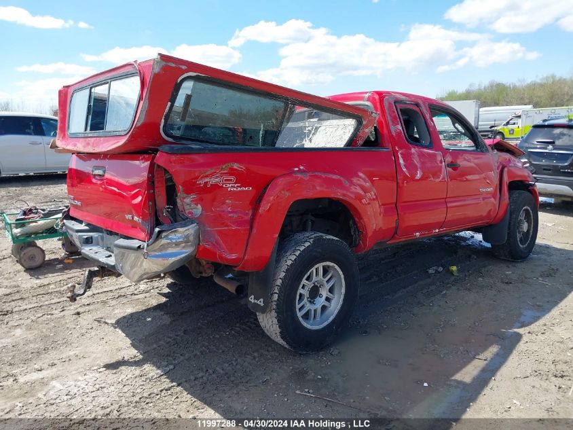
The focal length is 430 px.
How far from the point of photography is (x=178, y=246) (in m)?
2.67

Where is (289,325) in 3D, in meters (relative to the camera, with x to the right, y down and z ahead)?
(0.02, 0.81, 3.15)

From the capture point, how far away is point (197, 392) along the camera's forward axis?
2873 millimetres

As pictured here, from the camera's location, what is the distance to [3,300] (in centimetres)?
434

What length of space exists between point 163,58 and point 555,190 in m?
8.89

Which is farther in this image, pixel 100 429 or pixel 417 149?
pixel 417 149

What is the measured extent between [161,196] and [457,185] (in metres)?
3.25

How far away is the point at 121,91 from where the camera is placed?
315cm

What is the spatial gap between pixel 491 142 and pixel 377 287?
8.04 ft

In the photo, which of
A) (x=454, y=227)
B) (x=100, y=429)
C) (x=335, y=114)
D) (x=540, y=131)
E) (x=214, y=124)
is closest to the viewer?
(x=100, y=429)

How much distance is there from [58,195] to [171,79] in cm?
840

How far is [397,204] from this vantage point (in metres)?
3.99

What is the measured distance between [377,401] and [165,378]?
1471mm

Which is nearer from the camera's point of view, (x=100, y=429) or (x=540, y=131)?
(x=100, y=429)

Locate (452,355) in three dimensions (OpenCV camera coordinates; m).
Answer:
(1.31, 1.11, 3.37)

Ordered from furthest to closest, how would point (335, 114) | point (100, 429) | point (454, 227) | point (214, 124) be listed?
point (454, 227) → point (335, 114) → point (214, 124) → point (100, 429)

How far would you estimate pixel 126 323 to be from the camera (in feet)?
12.7

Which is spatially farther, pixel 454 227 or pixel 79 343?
pixel 454 227

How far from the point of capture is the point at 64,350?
3.43m

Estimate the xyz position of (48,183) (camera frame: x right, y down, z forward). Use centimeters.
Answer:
(-635, -85, 1142)

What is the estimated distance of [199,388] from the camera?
2918 millimetres

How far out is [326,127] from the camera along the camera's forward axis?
4.02m

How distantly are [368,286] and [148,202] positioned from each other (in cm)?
285
